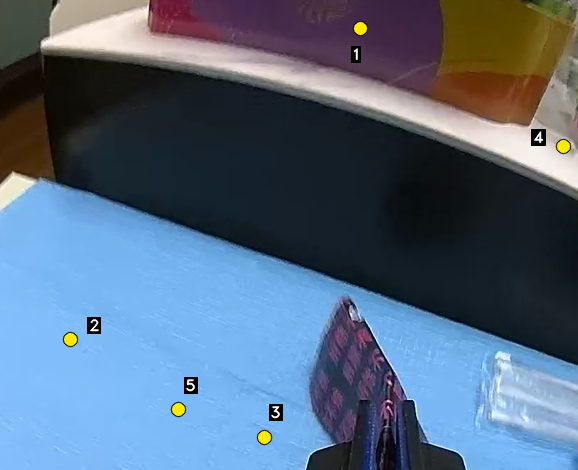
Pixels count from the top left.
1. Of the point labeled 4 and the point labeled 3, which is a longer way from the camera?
The point labeled 4.
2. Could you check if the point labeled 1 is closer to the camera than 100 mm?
No.
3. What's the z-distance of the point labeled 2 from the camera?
187 mm.
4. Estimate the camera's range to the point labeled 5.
169 mm.
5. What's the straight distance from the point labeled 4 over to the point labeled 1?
123 mm.
